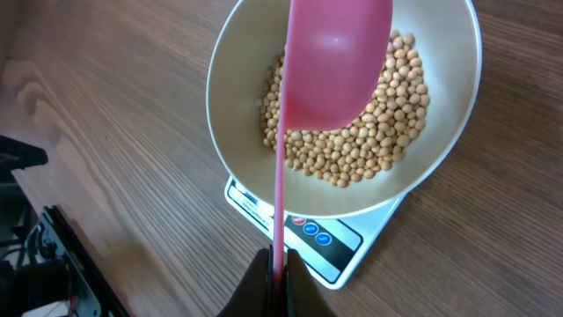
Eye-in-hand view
> what's the real distance the bowl seen at 406,104 to pixel 235,211
(Unit: cm) Answer in a sentence.
The real-world distance between the bowl seen at 406,104 and pixel 235,211 is approximately 21.0 centimetres.
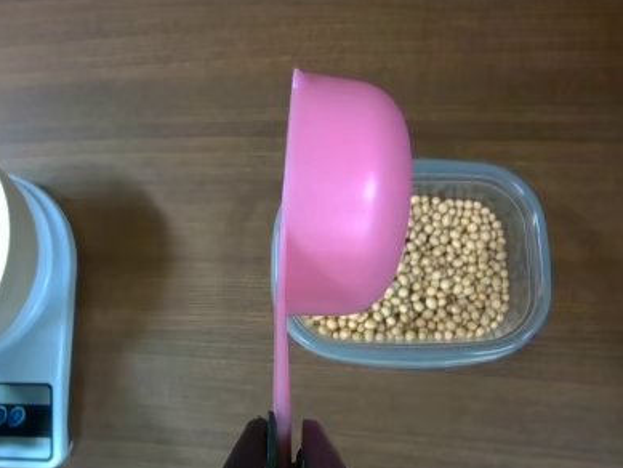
> what's the real distance pixel 85,284 to pixel 452,121
(Unit: cm) Answer in a sentence.
The real-world distance between pixel 85,284 and pixel 452,121 is approximately 30.9 centimetres.
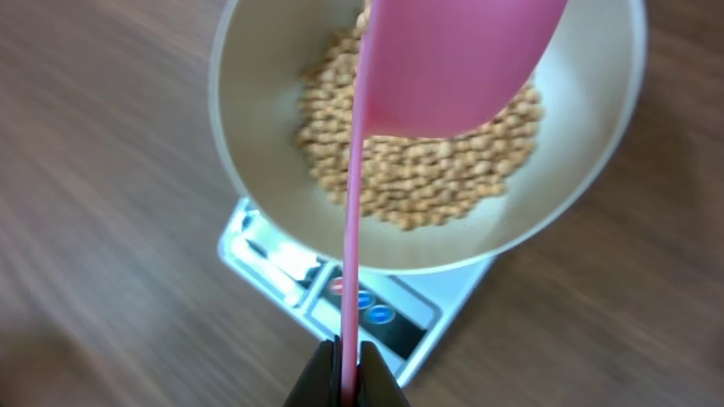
> what's the real distance pixel 489,181 to pixel 133,364
(Unit: cm) Answer in a sentence.
The real-world distance between pixel 489,181 and pixel 133,364 is approximately 29.7 centimetres.
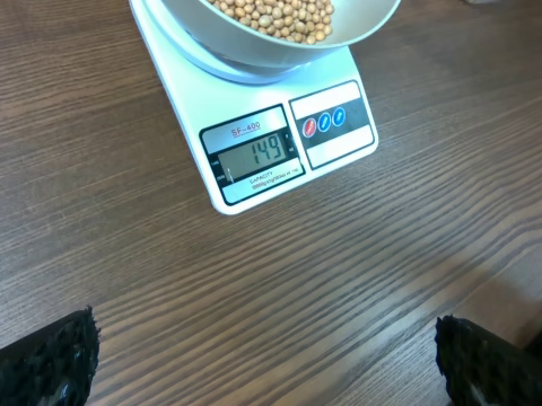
> what's the real distance pixel 494,142 to the scale seen at 276,135
(Unit: cm) Answer in a sentence.
The real-world distance between pixel 494,142 and the scale seen at 276,135 is approximately 25.9 centimetres.
